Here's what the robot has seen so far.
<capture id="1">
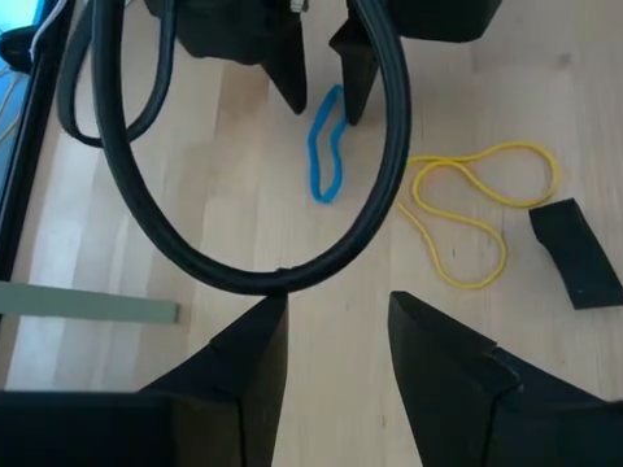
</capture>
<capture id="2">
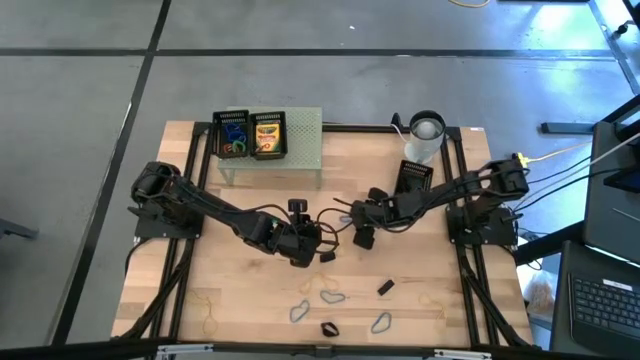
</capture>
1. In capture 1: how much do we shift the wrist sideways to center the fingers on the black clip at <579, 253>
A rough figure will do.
11 cm to the right.
